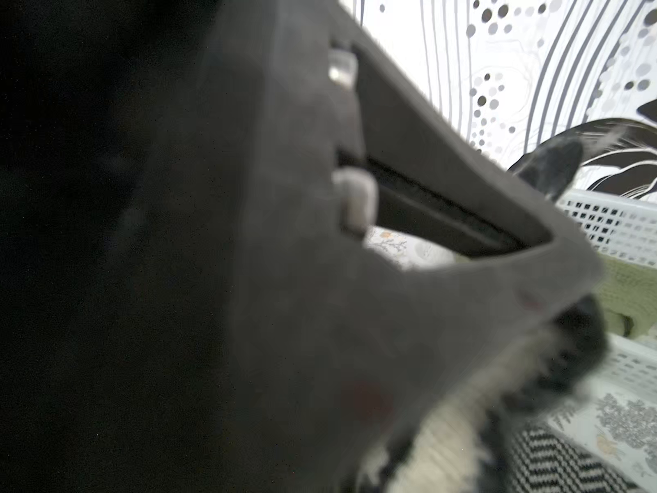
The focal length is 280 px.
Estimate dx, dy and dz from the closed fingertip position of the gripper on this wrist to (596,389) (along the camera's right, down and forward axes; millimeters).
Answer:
(314, 107, 220)

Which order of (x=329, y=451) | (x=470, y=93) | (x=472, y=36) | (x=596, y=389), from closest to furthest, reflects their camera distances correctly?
(x=329, y=451), (x=596, y=389), (x=472, y=36), (x=470, y=93)

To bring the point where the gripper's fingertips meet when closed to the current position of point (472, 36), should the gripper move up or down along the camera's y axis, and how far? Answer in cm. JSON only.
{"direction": "up", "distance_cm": 36.9}

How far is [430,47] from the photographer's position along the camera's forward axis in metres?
0.48

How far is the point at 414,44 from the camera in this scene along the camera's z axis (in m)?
0.49

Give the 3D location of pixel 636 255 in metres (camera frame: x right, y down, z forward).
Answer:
(0.491, 0.014, 0.423)

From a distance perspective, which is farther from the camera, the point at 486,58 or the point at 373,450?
the point at 486,58

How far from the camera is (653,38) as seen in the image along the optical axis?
337mm

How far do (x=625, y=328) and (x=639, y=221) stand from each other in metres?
0.17

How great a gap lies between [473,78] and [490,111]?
61 mm

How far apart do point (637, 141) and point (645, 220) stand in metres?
0.11

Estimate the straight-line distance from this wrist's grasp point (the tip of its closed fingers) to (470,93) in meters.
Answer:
0.55

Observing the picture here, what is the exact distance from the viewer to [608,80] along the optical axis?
14.87 inches

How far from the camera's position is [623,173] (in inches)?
16.67

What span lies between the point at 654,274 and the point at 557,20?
0.34m

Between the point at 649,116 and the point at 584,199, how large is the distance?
12.2 centimetres

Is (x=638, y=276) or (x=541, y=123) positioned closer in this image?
(x=638, y=276)

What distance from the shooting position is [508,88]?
449 mm

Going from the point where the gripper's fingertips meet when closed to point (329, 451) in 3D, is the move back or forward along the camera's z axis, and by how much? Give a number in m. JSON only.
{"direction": "back", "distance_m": 0.059}

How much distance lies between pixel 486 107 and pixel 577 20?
0.465 ft

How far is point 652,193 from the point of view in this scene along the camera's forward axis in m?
0.41

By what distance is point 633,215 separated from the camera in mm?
401

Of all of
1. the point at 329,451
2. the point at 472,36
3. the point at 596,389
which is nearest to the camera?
the point at 329,451

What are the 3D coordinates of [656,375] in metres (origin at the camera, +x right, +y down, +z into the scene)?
(0.373, 0.136, 0.300)

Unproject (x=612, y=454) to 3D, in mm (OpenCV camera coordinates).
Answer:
(291, 198, 272)

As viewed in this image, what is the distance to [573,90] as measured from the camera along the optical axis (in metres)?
0.41

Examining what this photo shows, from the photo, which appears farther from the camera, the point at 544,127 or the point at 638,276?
the point at 544,127
